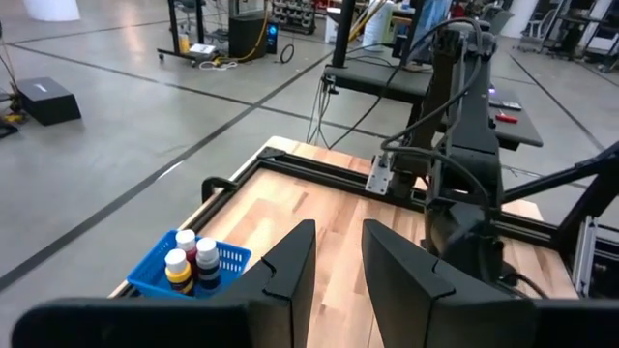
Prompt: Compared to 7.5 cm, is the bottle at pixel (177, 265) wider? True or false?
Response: false

